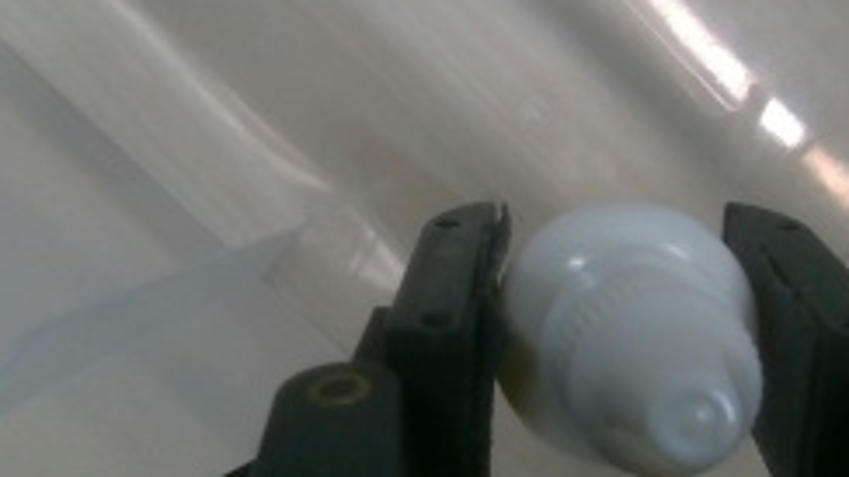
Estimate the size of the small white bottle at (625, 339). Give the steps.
Real span ≈ 2.6 cm
Edge pixels: (516, 339), (753, 339)
Span in the image = 753 − 516 = 237 px
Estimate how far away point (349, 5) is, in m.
0.162
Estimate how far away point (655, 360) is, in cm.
7.0
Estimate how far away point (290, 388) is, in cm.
7.0
